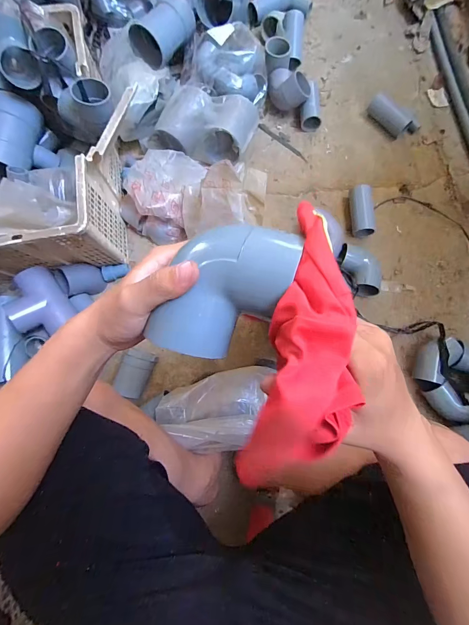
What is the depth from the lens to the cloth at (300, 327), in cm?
18.2
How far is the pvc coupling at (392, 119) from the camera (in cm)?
83.6
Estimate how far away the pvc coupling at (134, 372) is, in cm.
66.2
